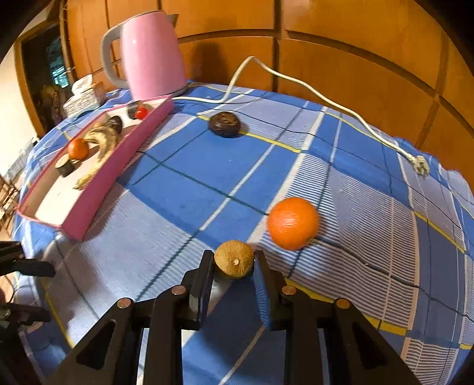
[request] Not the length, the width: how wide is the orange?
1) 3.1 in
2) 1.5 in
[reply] 2) 1.5 in
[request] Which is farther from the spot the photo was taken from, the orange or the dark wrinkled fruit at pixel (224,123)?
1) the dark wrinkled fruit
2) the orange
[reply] 1) the dark wrinkled fruit
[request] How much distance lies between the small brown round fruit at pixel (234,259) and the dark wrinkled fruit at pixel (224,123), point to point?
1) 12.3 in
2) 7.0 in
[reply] 2) 7.0 in
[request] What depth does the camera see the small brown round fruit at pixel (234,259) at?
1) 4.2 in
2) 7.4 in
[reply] 1) 4.2 in
